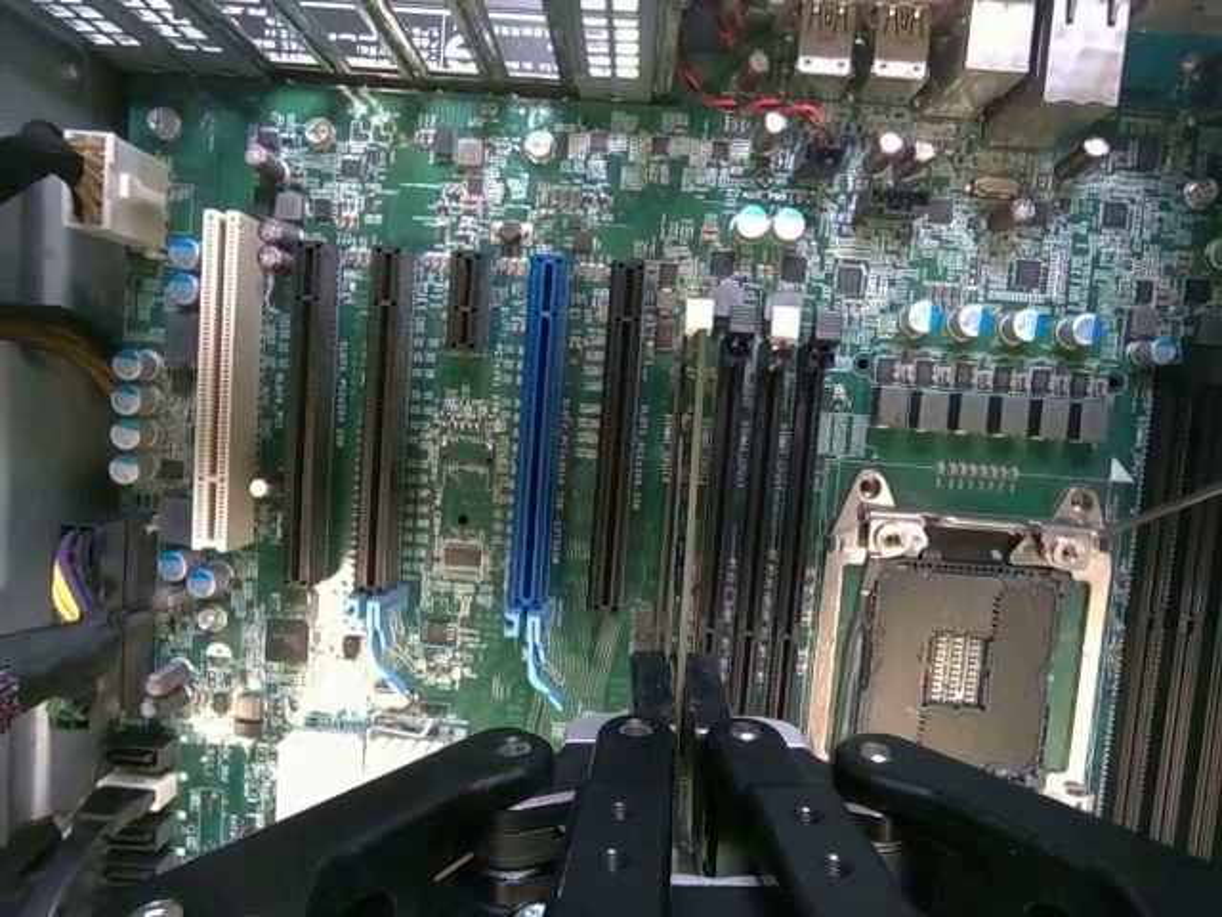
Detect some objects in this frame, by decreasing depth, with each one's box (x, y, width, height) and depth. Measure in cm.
1. green computer motherboard: [132, 84, 1082, 772]; 18.6 cm
2. white power connector: [63, 130, 107, 120]; 17.8 cm

